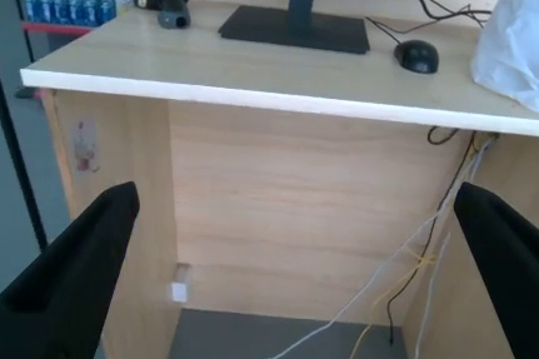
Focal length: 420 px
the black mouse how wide Approximately 0.056 meters
